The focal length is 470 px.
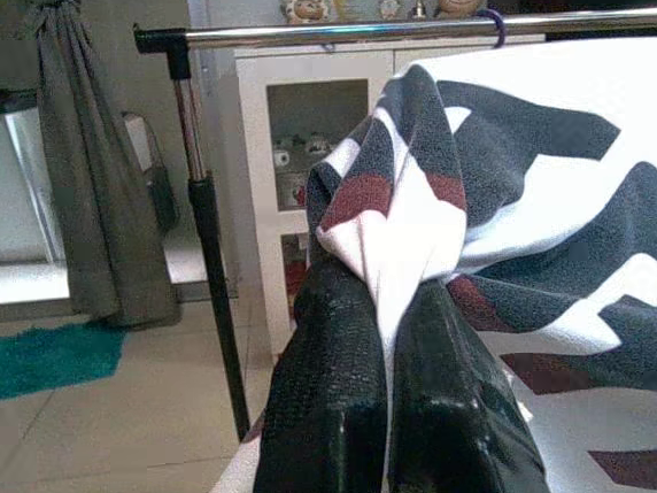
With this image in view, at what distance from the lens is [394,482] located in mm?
66

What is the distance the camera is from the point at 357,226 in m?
0.078

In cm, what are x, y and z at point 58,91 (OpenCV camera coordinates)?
(-65.5, -37.6, 111.6)

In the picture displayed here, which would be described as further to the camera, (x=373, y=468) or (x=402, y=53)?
(x=402, y=53)

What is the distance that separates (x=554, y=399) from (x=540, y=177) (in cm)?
5.0

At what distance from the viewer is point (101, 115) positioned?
1175 millimetres

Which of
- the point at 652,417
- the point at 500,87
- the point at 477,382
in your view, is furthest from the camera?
the point at 500,87

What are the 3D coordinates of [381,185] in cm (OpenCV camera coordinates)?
(1.0, -1.1, 8.7)

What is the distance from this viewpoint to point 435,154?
0.303 feet

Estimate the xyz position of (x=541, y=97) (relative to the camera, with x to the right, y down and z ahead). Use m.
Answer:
(0.058, -0.041, 0.124)

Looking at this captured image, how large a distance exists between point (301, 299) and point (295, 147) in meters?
1.076

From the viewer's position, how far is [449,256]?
79 mm

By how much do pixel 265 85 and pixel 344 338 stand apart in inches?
39.30

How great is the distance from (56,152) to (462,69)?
50.99 inches

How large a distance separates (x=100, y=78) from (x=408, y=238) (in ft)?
4.218

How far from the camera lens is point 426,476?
0.200ft

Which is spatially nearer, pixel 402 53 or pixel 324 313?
pixel 324 313

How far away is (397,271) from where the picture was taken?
0.238 ft

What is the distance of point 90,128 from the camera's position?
3.832 ft

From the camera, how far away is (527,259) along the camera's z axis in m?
0.101

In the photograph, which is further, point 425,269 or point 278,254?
point 278,254

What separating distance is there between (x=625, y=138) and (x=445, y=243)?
2.94 inches

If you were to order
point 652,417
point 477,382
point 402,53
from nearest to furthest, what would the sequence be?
1. point 477,382
2. point 652,417
3. point 402,53
